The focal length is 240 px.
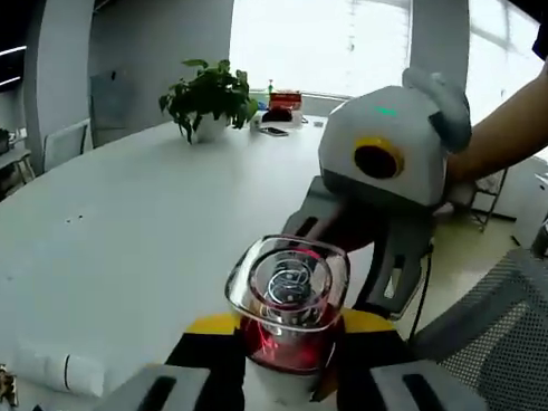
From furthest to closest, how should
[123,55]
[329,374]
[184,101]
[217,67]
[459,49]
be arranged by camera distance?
[123,55] > [459,49] > [217,67] > [184,101] > [329,374]

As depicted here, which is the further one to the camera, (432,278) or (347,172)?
(432,278)

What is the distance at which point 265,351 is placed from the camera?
0.265ft

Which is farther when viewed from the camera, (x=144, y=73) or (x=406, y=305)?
(x=144, y=73)

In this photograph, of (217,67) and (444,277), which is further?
(444,277)

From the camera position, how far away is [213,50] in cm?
205.0

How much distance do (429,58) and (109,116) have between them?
13.177 feet

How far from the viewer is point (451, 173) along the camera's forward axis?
17.4 cm

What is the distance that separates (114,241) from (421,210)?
42.5 cm

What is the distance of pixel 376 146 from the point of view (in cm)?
9.9

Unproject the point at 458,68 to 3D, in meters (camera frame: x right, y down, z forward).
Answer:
(1.797, -1.367, 1.495)

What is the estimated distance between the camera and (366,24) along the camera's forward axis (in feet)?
5.377

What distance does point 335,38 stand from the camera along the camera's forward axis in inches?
70.85

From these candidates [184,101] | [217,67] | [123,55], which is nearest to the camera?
[184,101]

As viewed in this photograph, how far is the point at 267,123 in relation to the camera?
4.292ft

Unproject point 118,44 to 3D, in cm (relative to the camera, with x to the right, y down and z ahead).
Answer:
(-217.9, -217.4, 212.0)

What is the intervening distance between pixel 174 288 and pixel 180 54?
2751 millimetres

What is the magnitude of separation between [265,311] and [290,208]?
386 mm

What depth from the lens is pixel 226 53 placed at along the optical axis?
204.6cm

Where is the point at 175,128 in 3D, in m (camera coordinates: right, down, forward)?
(-0.540, -0.412, 1.160)

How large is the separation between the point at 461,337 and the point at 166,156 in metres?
0.847

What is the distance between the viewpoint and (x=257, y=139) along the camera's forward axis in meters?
0.956

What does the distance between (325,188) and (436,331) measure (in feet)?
0.617
